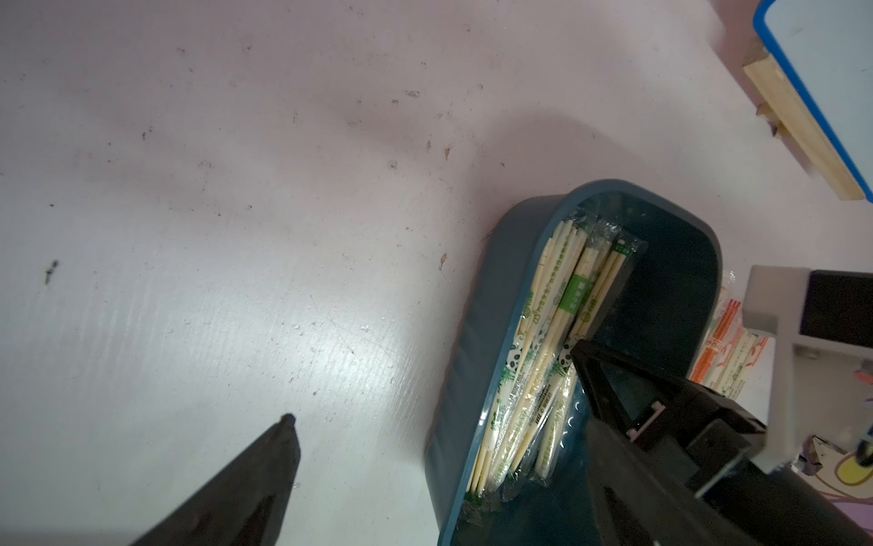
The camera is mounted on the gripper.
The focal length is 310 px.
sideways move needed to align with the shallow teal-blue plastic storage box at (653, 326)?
right 17.1 centimeters

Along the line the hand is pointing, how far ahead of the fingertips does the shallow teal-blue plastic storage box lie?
13.3 centimeters

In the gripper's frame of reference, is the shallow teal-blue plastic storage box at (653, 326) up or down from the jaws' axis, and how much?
down 5.9 centimeters

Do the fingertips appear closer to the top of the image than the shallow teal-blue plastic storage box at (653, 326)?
no

